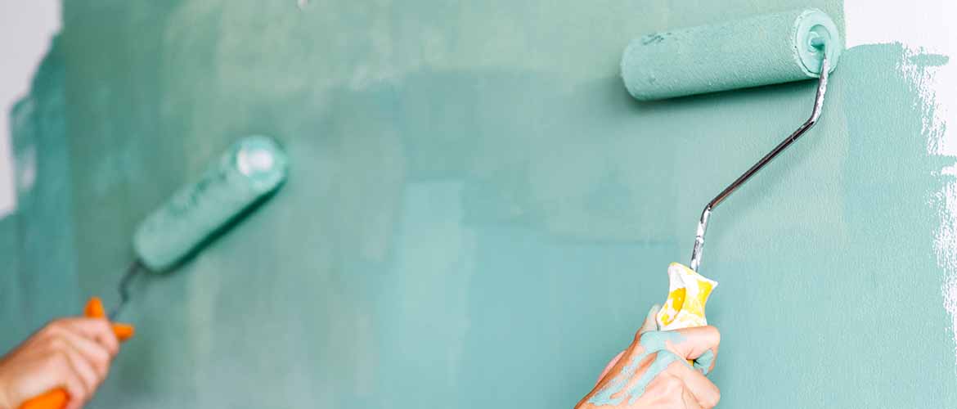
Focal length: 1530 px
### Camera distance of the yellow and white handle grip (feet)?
4.0 feet.

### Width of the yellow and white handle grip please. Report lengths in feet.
0.1 feet.

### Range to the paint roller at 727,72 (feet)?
4.1 feet.

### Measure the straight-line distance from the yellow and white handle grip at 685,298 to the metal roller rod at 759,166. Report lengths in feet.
0.4 feet.

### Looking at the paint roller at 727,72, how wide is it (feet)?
0.5 feet.

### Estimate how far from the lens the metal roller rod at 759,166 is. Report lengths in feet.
4.1 feet.

